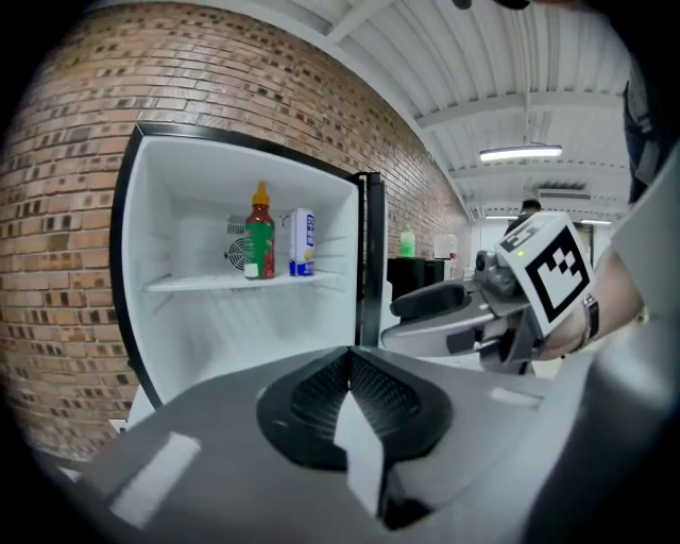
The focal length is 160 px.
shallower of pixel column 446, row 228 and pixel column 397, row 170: pixel column 397, row 170
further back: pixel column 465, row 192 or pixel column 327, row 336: pixel column 465, row 192
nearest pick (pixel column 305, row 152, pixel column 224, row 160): pixel column 224, row 160
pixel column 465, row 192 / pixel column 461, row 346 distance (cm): 488.2
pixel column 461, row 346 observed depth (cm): 10.5
